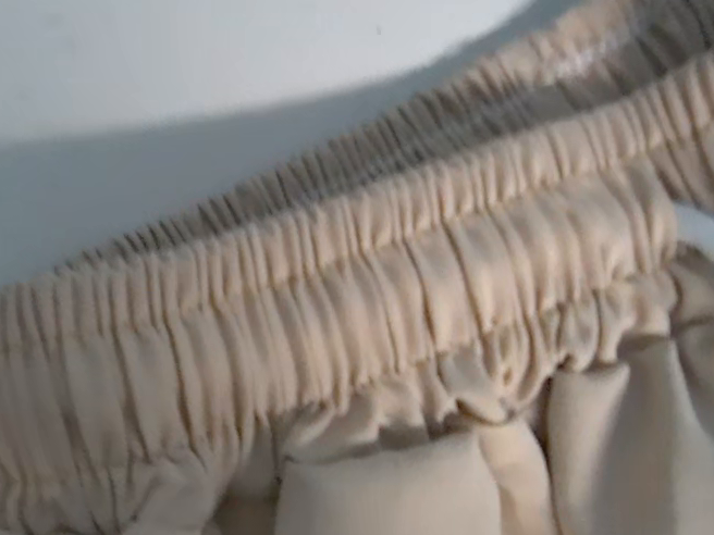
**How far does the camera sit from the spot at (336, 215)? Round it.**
Approx. 13 cm

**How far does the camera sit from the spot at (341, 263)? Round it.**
Approx. 13 cm

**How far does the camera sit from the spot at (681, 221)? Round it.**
Approx. 15 cm

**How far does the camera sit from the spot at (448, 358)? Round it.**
Approx. 13 cm

